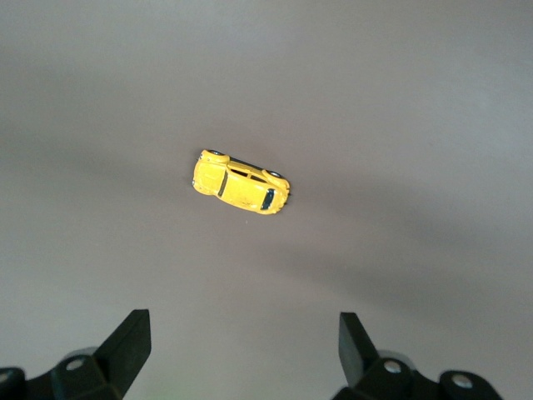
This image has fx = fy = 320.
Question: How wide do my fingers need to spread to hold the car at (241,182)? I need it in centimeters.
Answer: 4.8 centimeters

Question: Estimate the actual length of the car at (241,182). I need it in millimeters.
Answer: 107 millimeters

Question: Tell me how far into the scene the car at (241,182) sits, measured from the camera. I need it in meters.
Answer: 0.340 meters

